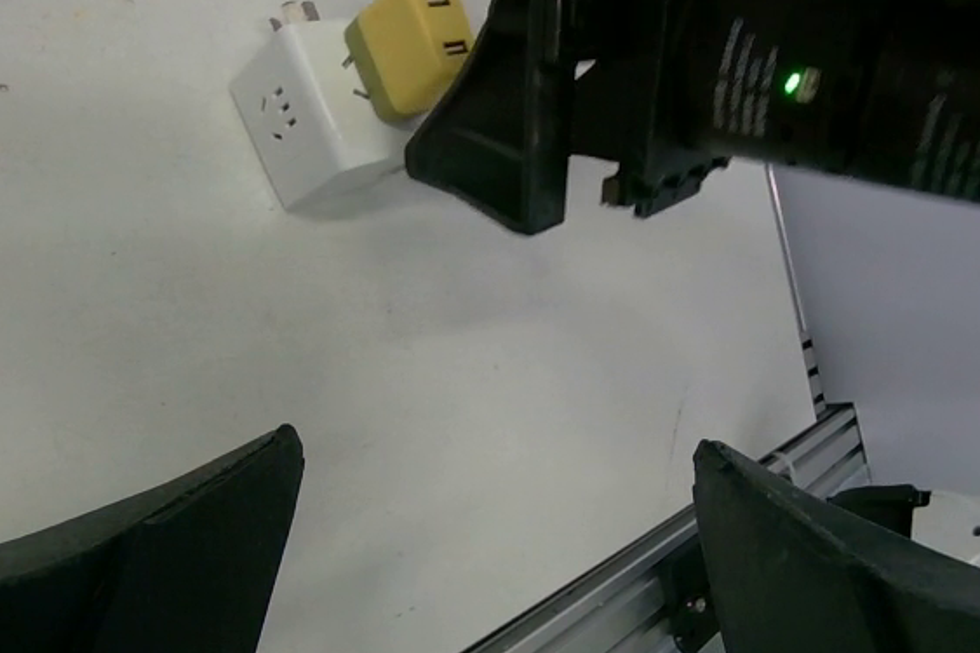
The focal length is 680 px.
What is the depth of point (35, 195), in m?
0.246
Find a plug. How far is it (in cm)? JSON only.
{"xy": [411, 39], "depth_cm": 25.1}
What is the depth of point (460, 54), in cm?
25.7
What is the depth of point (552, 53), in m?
0.186
